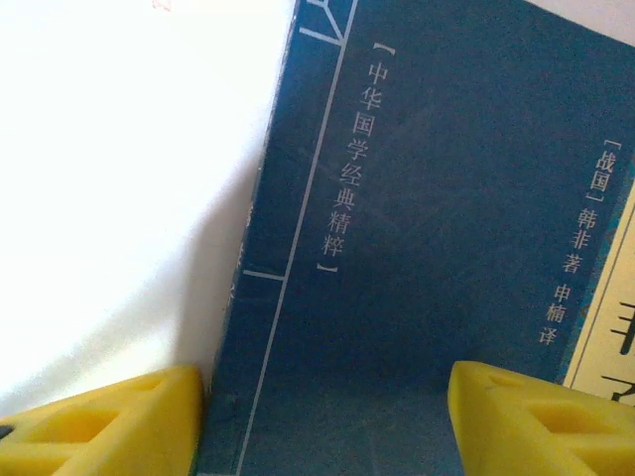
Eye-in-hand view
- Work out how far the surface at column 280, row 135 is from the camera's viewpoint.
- 3.1 inches
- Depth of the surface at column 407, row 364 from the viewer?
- 3.7 inches
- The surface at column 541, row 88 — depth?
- 3.5 inches
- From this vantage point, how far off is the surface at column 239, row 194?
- 3.3 inches
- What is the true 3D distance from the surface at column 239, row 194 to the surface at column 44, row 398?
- 2.4 inches
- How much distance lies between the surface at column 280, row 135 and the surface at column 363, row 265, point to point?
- 1.3 inches
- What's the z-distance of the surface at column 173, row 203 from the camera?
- 3.2 inches
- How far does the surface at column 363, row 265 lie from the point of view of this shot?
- 3.5 inches
